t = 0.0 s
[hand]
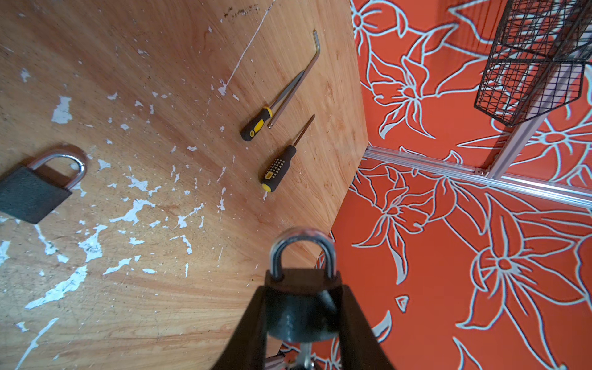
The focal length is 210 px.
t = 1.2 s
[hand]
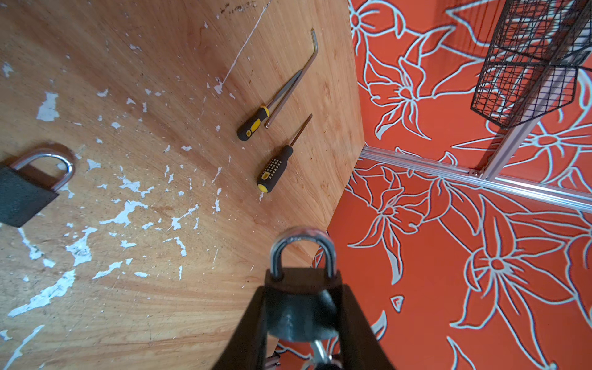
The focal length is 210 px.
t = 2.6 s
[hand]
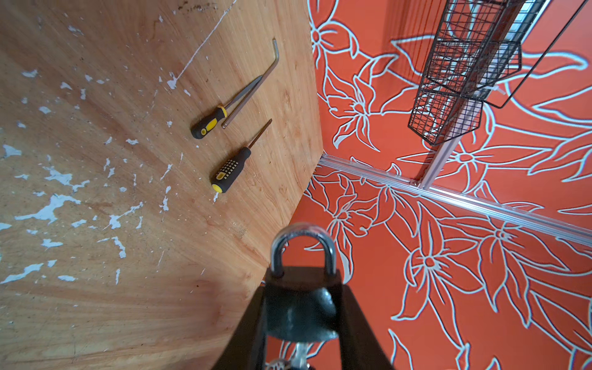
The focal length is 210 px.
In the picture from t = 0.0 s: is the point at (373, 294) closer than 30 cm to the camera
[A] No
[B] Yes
A
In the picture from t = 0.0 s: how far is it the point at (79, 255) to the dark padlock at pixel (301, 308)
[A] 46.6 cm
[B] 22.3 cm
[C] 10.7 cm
B
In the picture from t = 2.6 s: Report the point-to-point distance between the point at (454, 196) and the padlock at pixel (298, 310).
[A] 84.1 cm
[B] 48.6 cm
A
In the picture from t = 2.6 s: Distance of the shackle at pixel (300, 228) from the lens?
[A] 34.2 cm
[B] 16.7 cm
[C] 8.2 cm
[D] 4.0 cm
C
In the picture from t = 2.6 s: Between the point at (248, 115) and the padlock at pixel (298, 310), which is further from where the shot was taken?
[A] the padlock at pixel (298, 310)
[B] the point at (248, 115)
B
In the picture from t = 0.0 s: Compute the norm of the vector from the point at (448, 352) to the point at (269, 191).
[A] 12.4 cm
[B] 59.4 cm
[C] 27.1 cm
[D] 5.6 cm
B
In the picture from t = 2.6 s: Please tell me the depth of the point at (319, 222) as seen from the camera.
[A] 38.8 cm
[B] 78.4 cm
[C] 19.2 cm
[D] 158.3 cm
B
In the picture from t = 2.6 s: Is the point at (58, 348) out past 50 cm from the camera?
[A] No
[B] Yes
A
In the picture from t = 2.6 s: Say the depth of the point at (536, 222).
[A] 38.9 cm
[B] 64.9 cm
B
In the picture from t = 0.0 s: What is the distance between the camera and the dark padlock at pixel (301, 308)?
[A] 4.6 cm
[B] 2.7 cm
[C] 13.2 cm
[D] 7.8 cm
D
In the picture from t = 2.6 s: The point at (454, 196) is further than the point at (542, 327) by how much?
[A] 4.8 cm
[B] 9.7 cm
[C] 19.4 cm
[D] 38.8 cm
C
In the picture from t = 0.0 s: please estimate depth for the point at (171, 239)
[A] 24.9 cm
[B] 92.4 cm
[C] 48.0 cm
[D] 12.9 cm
A
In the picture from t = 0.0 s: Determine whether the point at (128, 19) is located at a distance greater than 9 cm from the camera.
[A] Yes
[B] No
A
